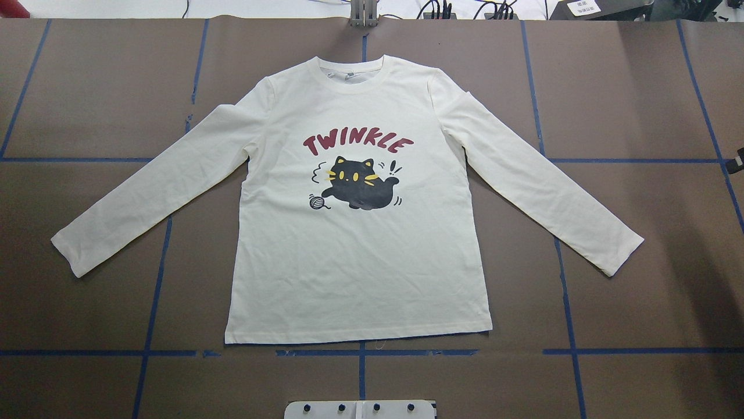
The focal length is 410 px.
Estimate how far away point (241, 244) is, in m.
0.826
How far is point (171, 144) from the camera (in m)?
0.903
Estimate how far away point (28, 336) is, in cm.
76.1
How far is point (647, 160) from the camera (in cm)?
90.3
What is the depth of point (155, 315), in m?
0.780
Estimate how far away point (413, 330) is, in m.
0.766
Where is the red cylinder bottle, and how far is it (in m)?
(9, 9), 1.110 m
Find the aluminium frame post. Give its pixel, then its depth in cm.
(364, 13), 99.3 cm
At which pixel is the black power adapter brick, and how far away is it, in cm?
(623, 10), 112.3 cm
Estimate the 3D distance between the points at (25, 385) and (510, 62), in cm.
120.7
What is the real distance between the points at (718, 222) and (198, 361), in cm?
108.6
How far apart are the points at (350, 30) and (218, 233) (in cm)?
59.5
